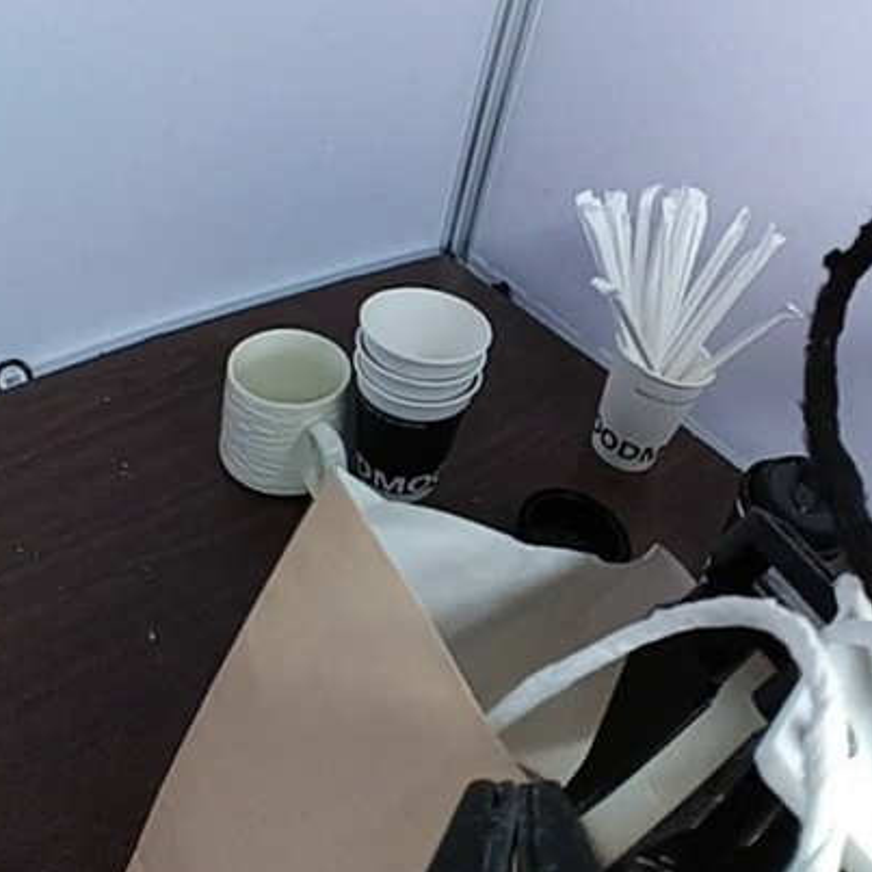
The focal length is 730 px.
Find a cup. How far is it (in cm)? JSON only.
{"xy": [286, 375], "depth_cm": 52.8}
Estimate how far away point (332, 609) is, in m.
0.148
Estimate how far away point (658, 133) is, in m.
0.682
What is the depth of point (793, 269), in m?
0.642
